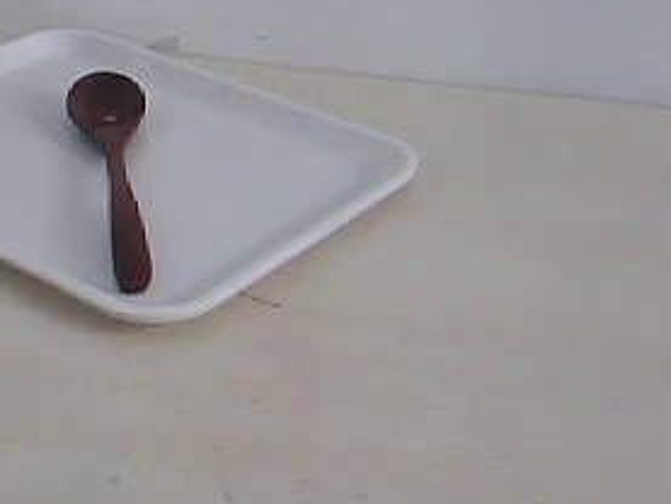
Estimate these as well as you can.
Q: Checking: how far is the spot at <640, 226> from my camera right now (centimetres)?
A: 55.1 cm
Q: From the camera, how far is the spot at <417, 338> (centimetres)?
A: 46.7 cm
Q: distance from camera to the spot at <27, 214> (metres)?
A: 0.530 m
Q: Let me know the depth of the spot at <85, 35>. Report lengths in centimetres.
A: 69.0 cm
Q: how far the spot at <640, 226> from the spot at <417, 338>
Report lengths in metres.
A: 0.142 m
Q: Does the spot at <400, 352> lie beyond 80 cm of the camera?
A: No
